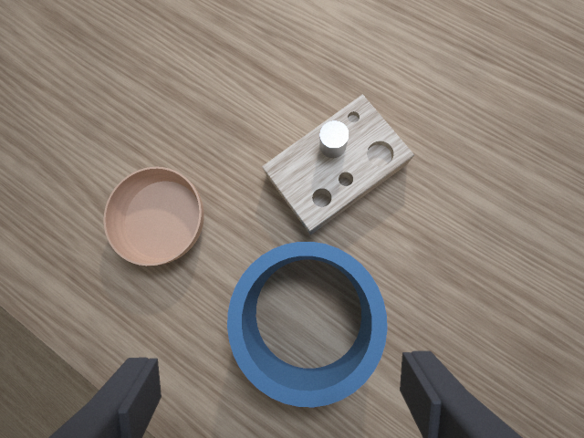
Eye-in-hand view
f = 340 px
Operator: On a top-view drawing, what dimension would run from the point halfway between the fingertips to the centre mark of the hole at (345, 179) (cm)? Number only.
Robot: 10
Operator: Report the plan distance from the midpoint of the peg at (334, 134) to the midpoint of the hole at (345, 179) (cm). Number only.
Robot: 3
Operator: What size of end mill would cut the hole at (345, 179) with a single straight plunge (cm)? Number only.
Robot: 1
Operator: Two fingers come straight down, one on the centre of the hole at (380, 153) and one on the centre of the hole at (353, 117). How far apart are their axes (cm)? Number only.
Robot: 3
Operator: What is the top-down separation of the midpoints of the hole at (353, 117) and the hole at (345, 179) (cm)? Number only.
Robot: 5
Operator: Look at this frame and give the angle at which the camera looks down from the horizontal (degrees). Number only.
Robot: 80
